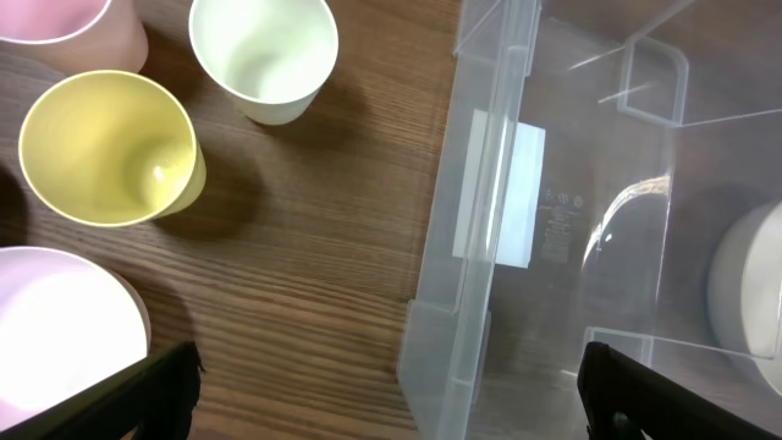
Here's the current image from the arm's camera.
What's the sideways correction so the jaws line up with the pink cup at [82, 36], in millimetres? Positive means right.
-151
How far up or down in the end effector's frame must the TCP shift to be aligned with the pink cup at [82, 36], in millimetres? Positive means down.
-69
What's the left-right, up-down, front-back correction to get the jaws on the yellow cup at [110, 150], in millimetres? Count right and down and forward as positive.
-175, -4, +168
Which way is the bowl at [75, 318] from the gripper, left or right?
left
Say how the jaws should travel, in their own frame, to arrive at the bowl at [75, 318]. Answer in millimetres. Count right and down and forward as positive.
-204, +96, +129
